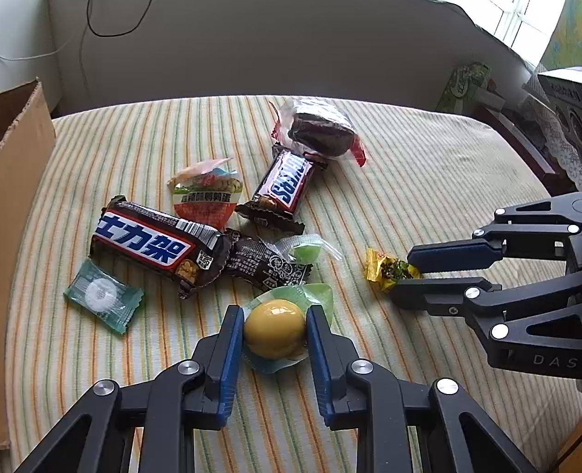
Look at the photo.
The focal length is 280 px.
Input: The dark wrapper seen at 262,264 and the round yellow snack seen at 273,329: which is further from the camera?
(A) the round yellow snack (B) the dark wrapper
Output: B
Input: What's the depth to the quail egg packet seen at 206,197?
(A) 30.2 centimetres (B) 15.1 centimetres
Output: B
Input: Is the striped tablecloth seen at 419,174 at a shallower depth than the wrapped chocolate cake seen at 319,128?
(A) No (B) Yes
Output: A
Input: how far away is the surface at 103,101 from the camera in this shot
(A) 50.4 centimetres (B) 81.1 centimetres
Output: A
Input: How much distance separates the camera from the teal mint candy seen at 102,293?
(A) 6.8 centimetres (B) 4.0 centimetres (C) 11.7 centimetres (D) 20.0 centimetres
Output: C
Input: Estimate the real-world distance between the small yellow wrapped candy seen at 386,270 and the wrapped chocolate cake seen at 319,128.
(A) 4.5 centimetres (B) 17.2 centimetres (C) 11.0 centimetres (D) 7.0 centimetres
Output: C
